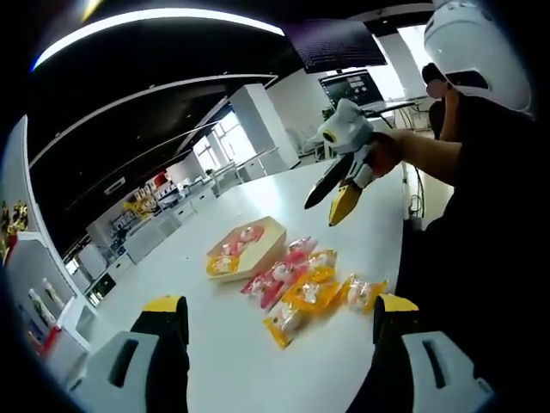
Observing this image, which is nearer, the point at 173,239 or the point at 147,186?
the point at 173,239

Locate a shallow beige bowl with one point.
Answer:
[268,239]

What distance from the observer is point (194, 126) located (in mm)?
4790

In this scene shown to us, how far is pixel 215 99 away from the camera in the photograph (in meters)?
3.884

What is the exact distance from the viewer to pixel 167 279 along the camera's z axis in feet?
1.553

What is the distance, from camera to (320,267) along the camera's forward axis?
0.835 feet

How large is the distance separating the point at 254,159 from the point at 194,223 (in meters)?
2.679

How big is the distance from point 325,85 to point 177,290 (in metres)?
1.071

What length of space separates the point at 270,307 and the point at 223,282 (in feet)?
0.491

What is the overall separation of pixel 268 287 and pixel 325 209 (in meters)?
0.251

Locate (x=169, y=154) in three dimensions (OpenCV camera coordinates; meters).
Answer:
(-3.966, -1.951, 5.377)

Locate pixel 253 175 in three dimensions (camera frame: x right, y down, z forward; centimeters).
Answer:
(-52.9, -64.2, 334.2)

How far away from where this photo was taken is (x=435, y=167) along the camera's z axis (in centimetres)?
24.8

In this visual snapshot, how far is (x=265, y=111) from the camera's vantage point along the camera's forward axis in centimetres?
398.2

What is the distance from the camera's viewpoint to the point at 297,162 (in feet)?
14.546

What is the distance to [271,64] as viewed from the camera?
11.178ft

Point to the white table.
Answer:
[216, 362]

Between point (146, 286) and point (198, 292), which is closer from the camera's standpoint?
point (198, 292)
